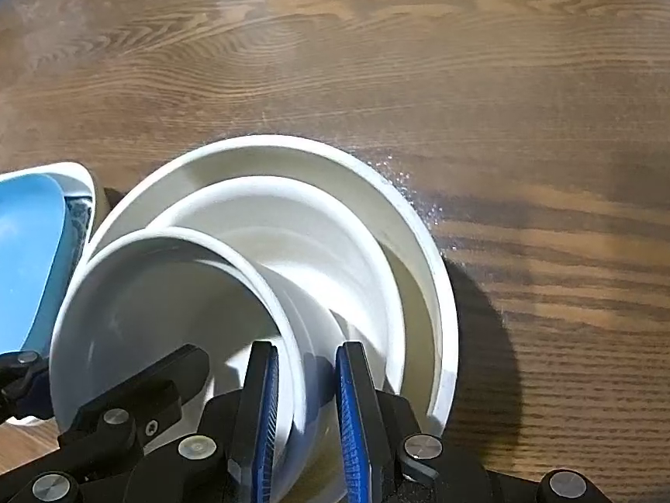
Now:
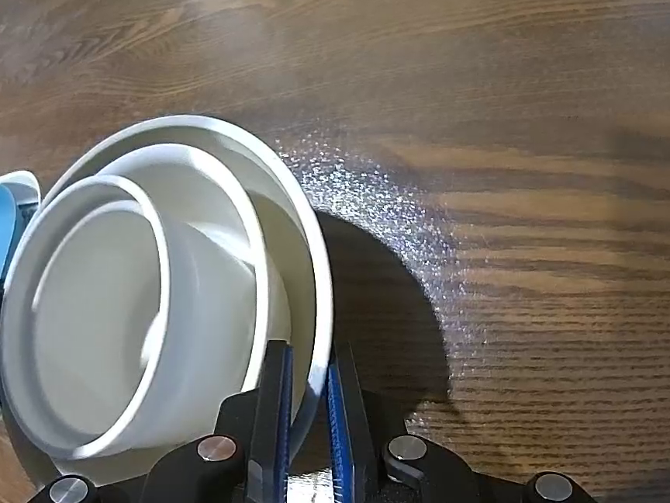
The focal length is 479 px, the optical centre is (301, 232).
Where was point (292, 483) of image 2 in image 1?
hidden
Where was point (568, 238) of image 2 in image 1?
[631, 278]
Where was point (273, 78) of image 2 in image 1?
[351, 92]
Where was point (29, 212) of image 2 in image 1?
[77, 209]
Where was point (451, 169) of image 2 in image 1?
[530, 205]
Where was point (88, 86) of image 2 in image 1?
[141, 77]
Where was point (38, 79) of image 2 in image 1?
[80, 63]
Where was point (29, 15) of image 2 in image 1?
out of view
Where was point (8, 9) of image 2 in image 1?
out of view
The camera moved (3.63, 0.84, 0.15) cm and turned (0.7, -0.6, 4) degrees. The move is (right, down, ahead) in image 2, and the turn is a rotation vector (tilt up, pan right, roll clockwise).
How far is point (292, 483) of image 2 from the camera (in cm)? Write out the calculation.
In image 1: hidden, so can't triangulate
Depth ≈ 15.7 cm
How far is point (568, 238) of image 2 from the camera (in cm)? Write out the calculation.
In image 1: (631, 278)
Lens distortion: too large to triangulate
Depth ≈ 14.9 cm
